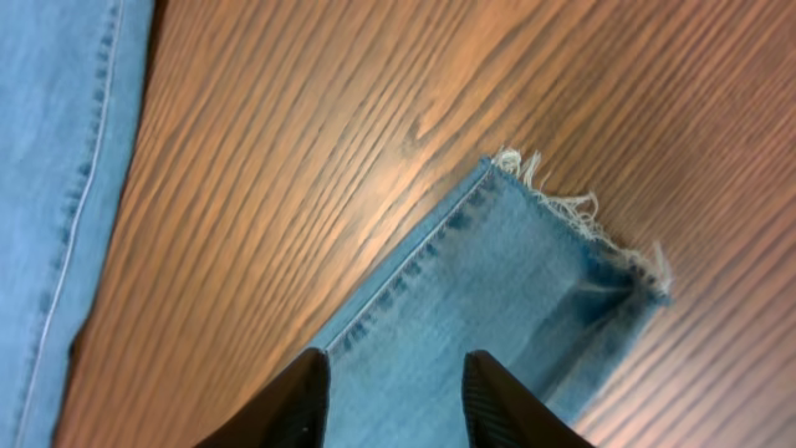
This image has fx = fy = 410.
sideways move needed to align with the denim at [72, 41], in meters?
0.19 meters to the left
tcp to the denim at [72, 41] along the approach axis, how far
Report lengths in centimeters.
roughly 19 centimeters
